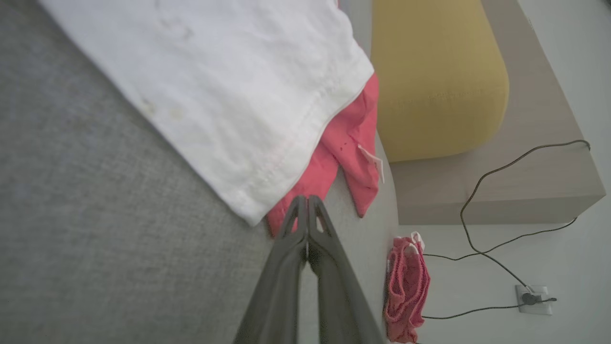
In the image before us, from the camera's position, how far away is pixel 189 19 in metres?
0.082

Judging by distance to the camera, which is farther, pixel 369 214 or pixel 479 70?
pixel 479 70

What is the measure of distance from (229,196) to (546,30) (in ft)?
5.778

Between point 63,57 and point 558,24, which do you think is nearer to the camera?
point 63,57

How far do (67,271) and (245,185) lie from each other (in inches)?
2.43

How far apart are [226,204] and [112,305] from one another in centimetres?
4.9

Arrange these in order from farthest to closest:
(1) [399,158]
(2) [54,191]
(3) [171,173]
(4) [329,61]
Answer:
(1) [399,158] > (4) [329,61] > (3) [171,173] > (2) [54,191]

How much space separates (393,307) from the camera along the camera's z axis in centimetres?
34.8

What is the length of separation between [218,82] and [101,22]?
0.119ft

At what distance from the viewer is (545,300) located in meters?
0.641

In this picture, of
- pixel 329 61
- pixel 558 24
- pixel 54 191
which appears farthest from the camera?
pixel 558 24

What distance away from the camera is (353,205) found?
9.23 inches

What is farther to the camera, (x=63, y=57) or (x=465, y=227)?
(x=465, y=227)

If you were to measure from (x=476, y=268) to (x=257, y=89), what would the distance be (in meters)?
0.949

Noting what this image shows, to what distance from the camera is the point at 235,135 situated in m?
0.096

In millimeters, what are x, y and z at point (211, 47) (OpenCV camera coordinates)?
(-35, -50, 86)

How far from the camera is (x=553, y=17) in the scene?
1091 mm

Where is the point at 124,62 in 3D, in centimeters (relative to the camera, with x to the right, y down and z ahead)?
(-5.4, -3.6, 6.8)

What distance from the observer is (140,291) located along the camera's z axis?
70 millimetres

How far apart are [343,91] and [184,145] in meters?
0.089

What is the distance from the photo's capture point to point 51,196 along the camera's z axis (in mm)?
53

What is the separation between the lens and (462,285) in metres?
0.762

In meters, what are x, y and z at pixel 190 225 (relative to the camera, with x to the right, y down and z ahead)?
(-0.042, 0.016, 0.085)
